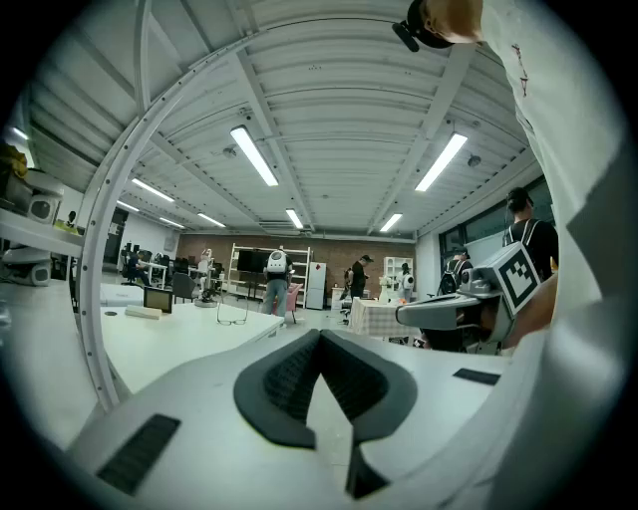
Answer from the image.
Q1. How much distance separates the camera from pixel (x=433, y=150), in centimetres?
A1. 165.0cm from the camera.

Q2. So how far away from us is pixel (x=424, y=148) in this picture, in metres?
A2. Roughly 1.467m from the viewpoint.

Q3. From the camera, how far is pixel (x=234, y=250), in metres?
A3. 5.195m, roughly.

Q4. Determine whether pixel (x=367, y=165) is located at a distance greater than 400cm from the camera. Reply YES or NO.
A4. NO

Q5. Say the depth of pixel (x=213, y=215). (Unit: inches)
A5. About 185.7in from the camera.

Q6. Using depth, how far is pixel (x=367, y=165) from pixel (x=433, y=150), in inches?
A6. About 42.5in, straight-line.

